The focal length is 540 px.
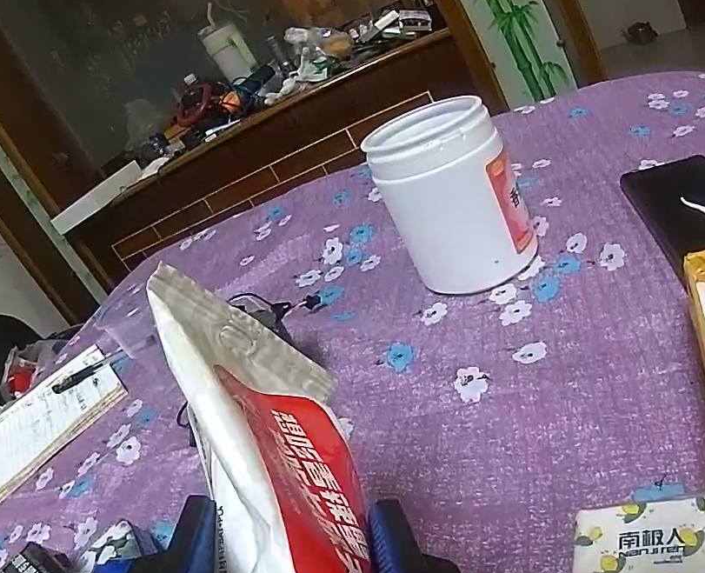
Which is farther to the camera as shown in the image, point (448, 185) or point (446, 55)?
point (446, 55)

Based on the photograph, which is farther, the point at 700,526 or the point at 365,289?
the point at 365,289

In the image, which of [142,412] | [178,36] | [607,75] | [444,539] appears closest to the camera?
[444,539]

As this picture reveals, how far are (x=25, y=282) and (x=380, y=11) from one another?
1506 mm

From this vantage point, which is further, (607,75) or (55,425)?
(607,75)

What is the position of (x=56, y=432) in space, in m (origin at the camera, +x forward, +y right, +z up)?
(0.422, -0.270, -0.127)

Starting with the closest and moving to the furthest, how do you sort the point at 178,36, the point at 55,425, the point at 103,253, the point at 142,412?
the point at 142,412, the point at 55,425, the point at 178,36, the point at 103,253

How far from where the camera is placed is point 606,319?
25.5 cm

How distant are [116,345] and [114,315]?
114 millimetres

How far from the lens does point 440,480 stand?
0.22 meters

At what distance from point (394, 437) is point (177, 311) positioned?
154mm

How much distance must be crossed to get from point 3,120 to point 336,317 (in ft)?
4.83

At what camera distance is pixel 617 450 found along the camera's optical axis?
18.7 centimetres

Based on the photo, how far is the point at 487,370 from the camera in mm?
262

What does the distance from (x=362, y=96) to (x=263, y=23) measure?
14.40 inches

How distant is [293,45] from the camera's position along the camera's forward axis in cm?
118.8

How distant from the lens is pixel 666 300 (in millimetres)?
245

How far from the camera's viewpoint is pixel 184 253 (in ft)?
2.35

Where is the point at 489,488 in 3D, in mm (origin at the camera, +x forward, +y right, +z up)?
(202, 58, -80)

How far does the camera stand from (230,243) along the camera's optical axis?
654 millimetres

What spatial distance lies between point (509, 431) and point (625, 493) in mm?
64

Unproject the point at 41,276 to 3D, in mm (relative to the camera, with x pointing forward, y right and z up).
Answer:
(1576, -1030, 67)

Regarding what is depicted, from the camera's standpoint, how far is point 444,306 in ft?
1.09
